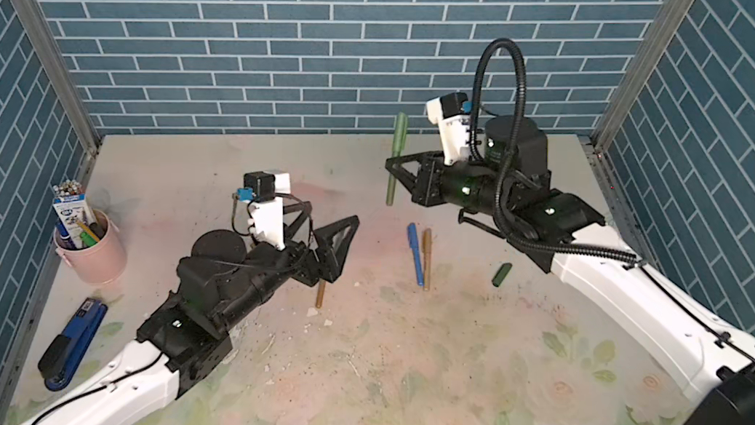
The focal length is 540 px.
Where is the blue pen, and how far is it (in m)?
(412, 232), 1.068 m
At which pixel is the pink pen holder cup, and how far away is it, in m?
(102, 263), 0.951 m
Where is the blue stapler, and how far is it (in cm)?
(60, 362), 86.5 cm
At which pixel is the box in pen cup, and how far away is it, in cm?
(75, 217), 89.4 cm
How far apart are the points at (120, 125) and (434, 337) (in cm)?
84.1
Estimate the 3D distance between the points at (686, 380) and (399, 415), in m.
0.479
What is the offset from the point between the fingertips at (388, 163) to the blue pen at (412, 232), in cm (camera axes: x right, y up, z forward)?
8.0, -12.4, 29.6
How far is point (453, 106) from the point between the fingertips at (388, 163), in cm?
13.4
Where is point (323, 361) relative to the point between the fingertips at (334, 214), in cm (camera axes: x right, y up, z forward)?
-1.7, -25.8, 18.9
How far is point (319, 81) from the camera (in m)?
1.143
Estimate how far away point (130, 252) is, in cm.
104.5
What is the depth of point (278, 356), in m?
0.911
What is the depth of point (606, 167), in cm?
125.7
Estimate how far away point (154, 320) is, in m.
0.575
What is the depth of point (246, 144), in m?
1.258
